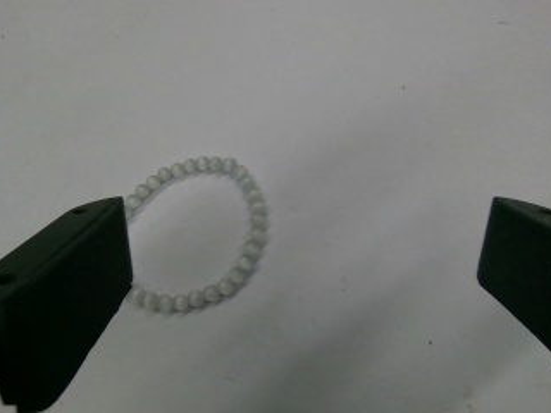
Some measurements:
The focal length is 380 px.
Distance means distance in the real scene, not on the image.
The distance from the spot at pixel column 290, row 257 to the spot at pixel column 453, row 197 is 3 inches.
The distance from the spot at pixel column 209, row 257 to the spot at pixel column 395, row 341 is 3 inches.
The distance from the spot at pixel column 307, row 226 to the spot at pixel column 357, row 133 is 2 inches.
By my estimate, the spot at pixel column 278, row 88 is 7 inches from the camera.
The spot at pixel column 290, row 257 appears at a camera distance of 6 inches.
The range from the camera to the spot at pixel column 209, row 257 is 6 inches.
The spot at pixel column 307, row 226 sits 6 inches from the camera.
The spot at pixel column 395, row 341 sits 5 inches from the camera.
